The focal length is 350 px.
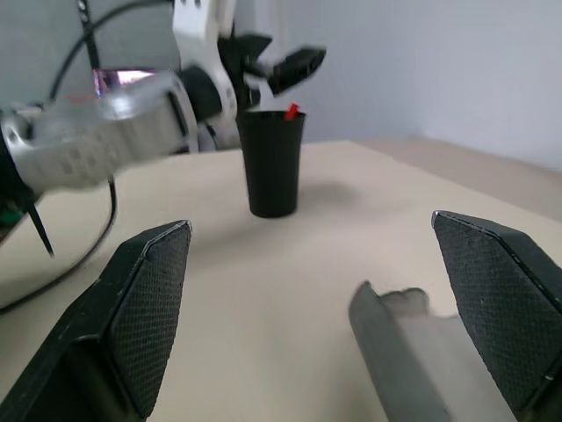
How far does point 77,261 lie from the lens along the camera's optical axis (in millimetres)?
320

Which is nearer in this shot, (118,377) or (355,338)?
(118,377)

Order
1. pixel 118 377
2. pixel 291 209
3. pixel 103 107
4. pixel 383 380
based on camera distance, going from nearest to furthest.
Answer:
pixel 118 377
pixel 383 380
pixel 103 107
pixel 291 209

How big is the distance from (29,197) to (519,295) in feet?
0.997

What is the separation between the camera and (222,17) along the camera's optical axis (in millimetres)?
271

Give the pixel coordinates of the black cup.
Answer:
[271, 163]

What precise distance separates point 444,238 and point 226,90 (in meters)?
0.235

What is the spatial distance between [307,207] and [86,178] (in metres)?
0.254

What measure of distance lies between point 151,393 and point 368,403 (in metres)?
0.151

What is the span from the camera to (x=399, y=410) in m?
0.169

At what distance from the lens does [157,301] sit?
0.242ft

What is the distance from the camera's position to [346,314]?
0.813ft

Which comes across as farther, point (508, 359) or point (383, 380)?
point (383, 380)

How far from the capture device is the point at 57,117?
250 millimetres

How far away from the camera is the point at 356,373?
0.662 feet

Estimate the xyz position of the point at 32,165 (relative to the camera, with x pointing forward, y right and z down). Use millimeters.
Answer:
(243, -173, -31)

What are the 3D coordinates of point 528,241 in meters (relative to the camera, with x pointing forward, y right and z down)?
(0.072, 0.052, 0.007)

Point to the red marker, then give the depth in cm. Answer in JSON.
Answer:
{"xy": [291, 112], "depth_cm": 39.4}

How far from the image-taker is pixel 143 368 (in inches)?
2.60
